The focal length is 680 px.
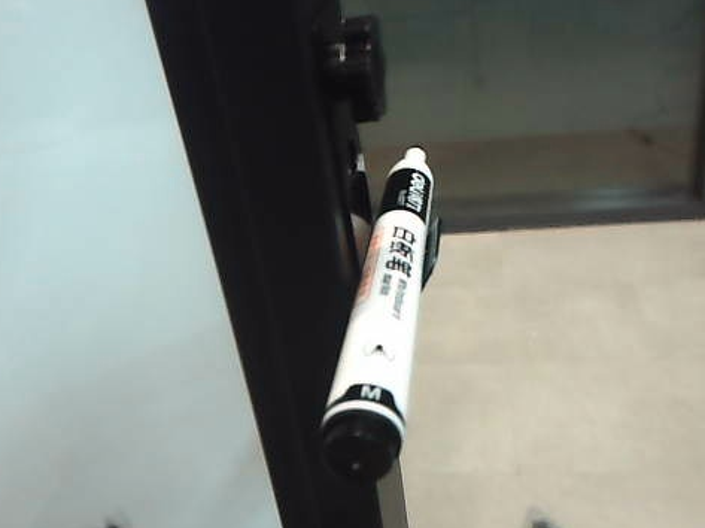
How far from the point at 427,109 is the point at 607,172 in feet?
1.48

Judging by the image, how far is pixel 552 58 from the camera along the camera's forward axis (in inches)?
57.45

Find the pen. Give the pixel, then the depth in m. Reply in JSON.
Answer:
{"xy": [383, 319], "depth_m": 0.140}

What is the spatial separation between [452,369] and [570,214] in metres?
0.56

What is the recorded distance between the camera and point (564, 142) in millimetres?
1548

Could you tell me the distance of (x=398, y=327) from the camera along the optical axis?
0.459 ft

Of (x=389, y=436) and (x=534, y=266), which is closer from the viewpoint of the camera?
(x=389, y=436)

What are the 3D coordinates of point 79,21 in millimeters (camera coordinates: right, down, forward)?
(-59, -52, 152)

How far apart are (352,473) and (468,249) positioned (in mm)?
1588

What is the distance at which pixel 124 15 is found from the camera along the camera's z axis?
0.498 ft

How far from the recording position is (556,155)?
1.57m

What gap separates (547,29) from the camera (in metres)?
1.43

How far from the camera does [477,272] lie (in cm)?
158.8

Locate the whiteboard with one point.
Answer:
[39, 245]

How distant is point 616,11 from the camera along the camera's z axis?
1.40m

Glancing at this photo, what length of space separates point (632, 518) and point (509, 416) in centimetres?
26.4

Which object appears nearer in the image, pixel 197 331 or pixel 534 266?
pixel 197 331

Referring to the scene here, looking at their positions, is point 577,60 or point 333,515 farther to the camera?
point 577,60

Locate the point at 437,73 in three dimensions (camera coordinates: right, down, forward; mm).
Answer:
(189, -423, 1506)
